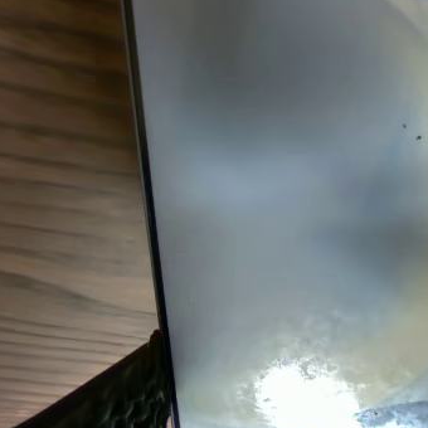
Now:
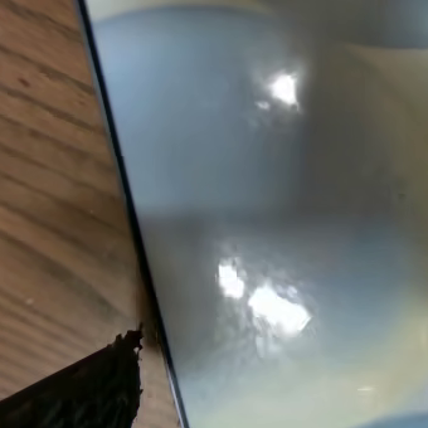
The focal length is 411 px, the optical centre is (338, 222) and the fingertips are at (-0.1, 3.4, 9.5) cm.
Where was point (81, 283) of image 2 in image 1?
[48, 287]
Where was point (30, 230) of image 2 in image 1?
out of view
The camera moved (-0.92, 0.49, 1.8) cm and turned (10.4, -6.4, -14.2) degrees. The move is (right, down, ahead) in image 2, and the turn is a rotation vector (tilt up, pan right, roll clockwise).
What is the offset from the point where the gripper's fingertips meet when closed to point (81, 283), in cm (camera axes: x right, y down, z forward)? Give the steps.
Match in image 1: (48, 287)
Lens distortion: small
Without the rotation = (48, 287) rotated by (-10.4, 6.4, 14.2) degrees = (89, 292)
Disparity in y = 292 - 283 = 9 px, too small to triangulate
Depth by eye: about 9.4 cm
Right of the camera = (x - centre x) * depth / focal length = (81 - 338) * 9.4 / 411 = -5.9 cm
Down from the camera = (y - centre y) * depth / focal length = (283 - 222) * 9.4 / 411 = 1.4 cm
Offset = (right, down, depth) - fingertips = (-5.9, 1.4, 9.4) - (-0.1, 3.4, 9.5) = (-5.8, -2.0, -0.1) cm
If I closed now, would that point be between the fingertips? no
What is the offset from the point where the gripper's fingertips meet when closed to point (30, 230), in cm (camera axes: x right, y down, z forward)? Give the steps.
Match in image 1: out of view, so can't triangulate
Depth by eye: about 8.8 cm
Right of the camera = (x - centre x) * depth / focal length = (30 - 338) * 8.8 / 411 = -6.6 cm
Down from the camera = (y - centre y) * depth / focal length = (230 - 222) * 8.8 / 411 = 0.2 cm
Offset = (right, down, depth) - fingertips = (-6.6, 0.2, 8.8) - (-0.1, 3.4, 9.5) = (-6.5, -3.2, -0.7) cm
If I closed now, would that point be between the fingertips? no
